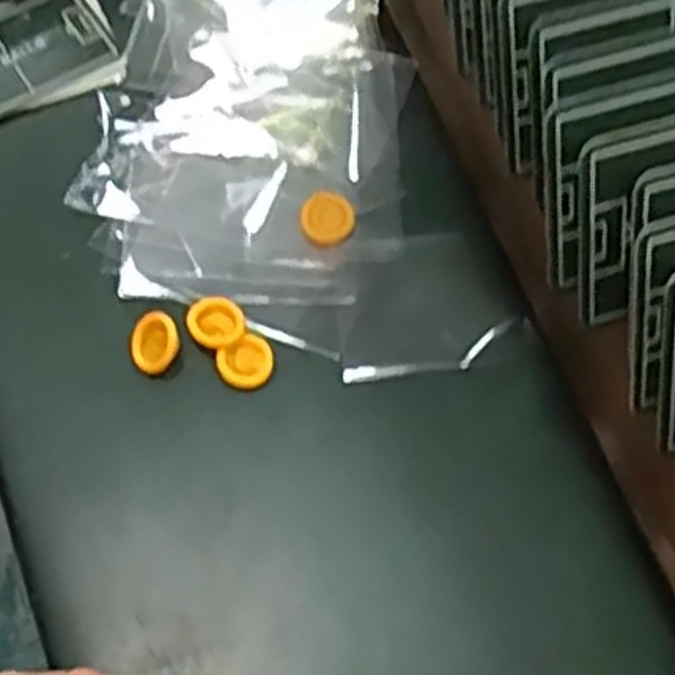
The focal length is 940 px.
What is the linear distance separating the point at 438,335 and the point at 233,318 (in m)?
0.075

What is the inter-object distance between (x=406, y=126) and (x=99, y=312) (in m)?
0.139

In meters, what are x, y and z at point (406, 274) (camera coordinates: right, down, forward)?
(0.026, -0.022, 0.359)

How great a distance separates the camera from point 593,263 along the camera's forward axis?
260 mm

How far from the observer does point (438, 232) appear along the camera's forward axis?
36.5 cm

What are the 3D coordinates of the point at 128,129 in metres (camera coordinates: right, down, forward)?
(-0.084, -0.082, 0.389)

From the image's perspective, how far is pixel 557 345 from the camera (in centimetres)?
32.0

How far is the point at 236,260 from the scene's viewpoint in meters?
0.365

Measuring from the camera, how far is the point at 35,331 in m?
0.351

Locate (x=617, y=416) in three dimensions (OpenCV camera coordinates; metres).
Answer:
(0.090, 0.026, 0.306)

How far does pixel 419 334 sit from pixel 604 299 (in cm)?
9.3

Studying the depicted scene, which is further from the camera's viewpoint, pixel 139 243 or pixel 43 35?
pixel 43 35

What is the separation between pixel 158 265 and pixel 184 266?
0.033 feet

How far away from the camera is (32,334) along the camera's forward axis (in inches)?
13.81

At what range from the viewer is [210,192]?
37.3 centimetres

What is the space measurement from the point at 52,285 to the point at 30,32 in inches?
5.24

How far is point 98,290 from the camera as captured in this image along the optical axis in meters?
0.355

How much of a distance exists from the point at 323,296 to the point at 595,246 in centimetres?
12.3

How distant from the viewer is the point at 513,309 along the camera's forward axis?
34.6 centimetres
